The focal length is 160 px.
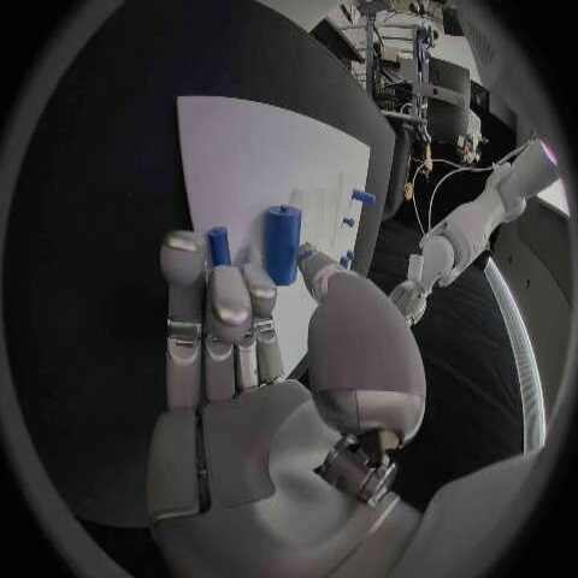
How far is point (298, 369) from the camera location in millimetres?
397

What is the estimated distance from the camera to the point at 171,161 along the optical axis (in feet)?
0.249

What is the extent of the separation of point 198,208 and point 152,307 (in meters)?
0.069

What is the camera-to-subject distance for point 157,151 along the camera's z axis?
6.6cm

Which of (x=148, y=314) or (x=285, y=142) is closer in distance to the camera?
(x=148, y=314)

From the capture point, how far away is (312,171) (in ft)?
0.551

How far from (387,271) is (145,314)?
186.3cm

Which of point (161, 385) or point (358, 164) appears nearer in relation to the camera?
point (161, 385)

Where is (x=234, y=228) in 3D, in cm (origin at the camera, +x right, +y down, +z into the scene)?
(-4.1, -3.9, 12.5)

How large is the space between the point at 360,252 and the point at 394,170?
110.9cm

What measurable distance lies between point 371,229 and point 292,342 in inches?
18.41

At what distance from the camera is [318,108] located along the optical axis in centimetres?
14.4

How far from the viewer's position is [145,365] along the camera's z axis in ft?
0.346

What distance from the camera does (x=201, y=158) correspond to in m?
0.085

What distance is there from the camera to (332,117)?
16.6cm

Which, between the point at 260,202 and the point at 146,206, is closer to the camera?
the point at 146,206

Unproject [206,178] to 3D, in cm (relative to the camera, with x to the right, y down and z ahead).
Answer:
(-5.3, -6.0, 9.4)

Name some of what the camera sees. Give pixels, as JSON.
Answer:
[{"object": "blue cylinder", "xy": [283, 245]}]
